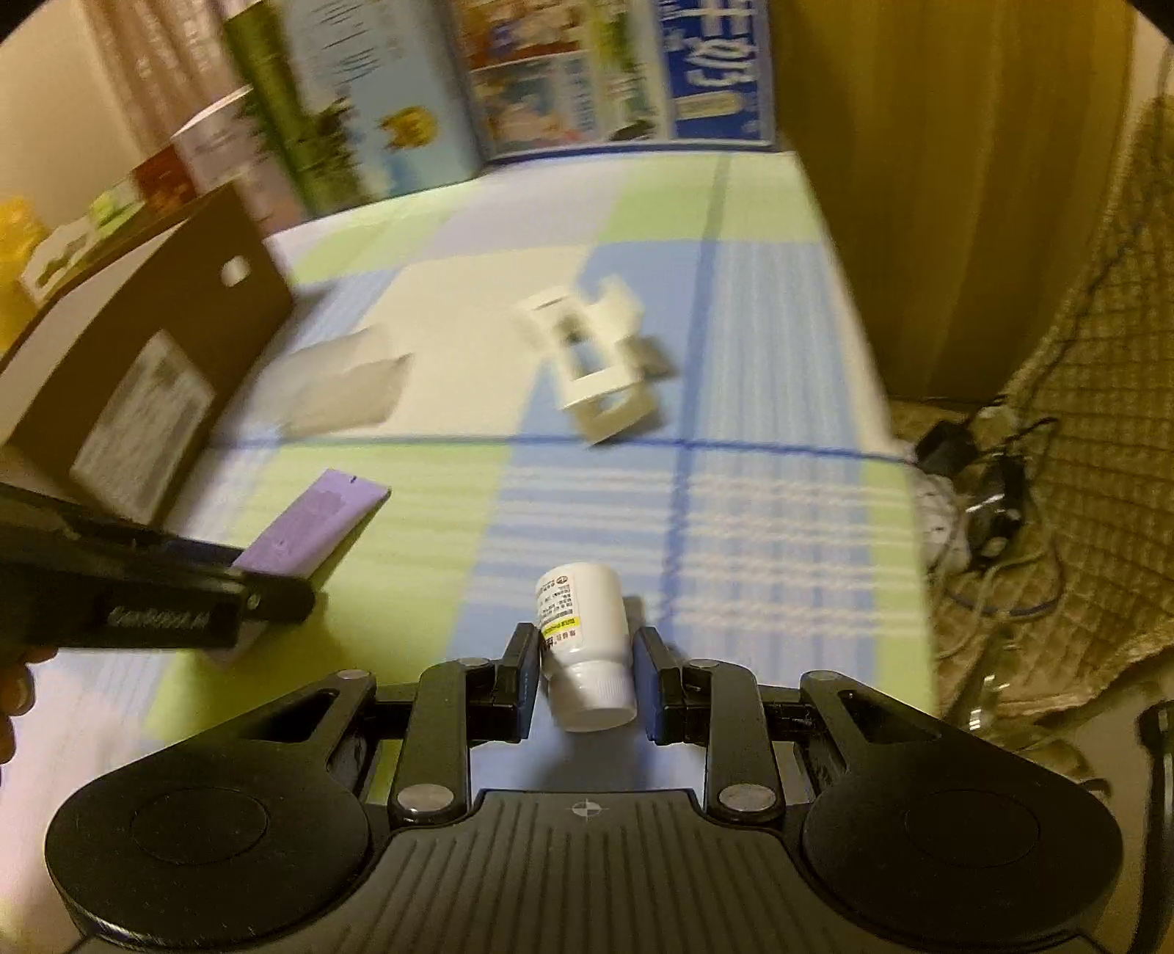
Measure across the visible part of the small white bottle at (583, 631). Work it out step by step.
Actual size ~ 4.5 cm
Endpoints: (573, 563), (599, 731)
Size in pixels = sqrt((599 - 573)**2 + (731 - 563)**2) = 170 px
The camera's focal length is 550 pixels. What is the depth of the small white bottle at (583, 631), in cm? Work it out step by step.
Distance = focal length * actual size / size in pixels = 550 * 4.5 / 170 = 14.6 cm
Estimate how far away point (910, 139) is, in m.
0.415
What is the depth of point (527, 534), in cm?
21.1
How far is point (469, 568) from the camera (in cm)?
20.7
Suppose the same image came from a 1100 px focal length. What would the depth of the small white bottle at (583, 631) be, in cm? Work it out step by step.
Distance = focal length * actual size / size in pixels = 1100 * 4.5 / 170 = 29.1 cm
